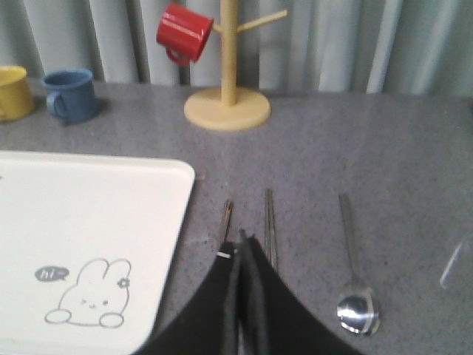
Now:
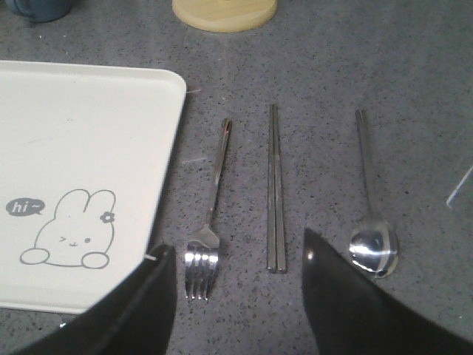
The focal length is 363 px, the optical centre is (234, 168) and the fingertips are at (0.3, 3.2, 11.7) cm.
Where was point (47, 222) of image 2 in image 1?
[70, 287]
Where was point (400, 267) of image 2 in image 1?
[383, 327]
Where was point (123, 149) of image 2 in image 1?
[138, 225]
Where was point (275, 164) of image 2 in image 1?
[270, 238]
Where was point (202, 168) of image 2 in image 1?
[206, 242]
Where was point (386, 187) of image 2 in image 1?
[368, 258]
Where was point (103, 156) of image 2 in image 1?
[121, 231]
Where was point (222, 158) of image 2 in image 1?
[224, 233]
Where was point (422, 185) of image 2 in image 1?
[399, 257]
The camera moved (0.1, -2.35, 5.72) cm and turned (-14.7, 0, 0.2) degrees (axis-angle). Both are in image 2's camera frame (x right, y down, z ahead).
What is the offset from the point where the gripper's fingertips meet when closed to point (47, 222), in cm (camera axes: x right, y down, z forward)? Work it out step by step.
In image 1: (70, 287)
Lens distortion: small
With the camera's turn undone = (70, 287) rotated by (14.7, 0, -0.2) degrees = (78, 190)
Parallax in y = 190 - 222 = -32 px
Pixels from centre = 190 - 168 = 22 px
Depth = (focal length * move down - pixels from centre * move ahead) / parallax = (363 * (-2.35) - 22 * 5.72) / (-32) = (-853.05 - 125.84) / (-32) = -978.89 / (-32) = 30.6 cm
Right of the camera: about -15.6 cm
Down from the camera: about 4.4 cm
Offset = (right, down, depth) - fingertips = (-15.6, 4.4, 30.6) - (0.3, 3.2, 11.7) = (-15.9, 1.2, 18.9) cm
Would the fingertips close on that exact spot? no
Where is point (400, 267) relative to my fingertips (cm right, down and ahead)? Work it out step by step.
In image 1: (383, 327)
Lens distortion: small
With the camera's turn undone = (383, 327) rotated by (14.7, 0, -0.2) degrees = (373, 225)
Parallax in y = 225 - 267 = -42 px
Pixels from centre = 225 - 168 = 57 px
Depth = (focal length * move down - pixels from centre * move ahead) / parallax = (363 * (-2.35) - 57 * 5.72) / (-42) = (-853.05 - 326.04) / (-42) = -1179.09 / (-42) = 28.1 cm
Right of the camera: about 12.8 cm
Down from the camera: about 7.5 cm
Offset = (right, down, depth) - fingertips = (12.8, 7.5, 28.1) - (0.3, 3.2, 11.7) = (12.5, 4.3, 16.4) cm
Would the fingertips close on that exact spot? no
